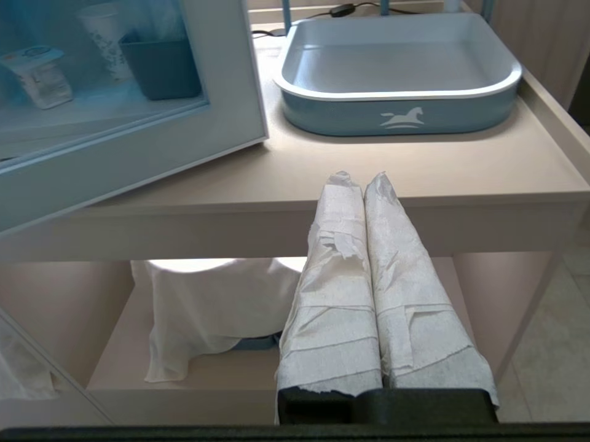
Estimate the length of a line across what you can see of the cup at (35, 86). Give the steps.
Real size ≈ 7.5 cm
Edges: (27, 47), (41, 108)
Apparent size = √((41 - 27)² + (108 - 47)²) = 63 px
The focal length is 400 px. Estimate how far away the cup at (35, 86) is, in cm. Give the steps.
Distance from the camera = focal length · real size / apparent size = 400 · 7.5 / 63 = 47.6 cm
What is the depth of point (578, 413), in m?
1.083
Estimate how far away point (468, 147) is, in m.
0.500
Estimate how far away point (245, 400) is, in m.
0.828
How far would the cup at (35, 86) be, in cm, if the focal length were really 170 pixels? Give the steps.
Distance from the camera = focal length · real size / apparent size = 170 · 7.5 / 63 = 20.2 cm
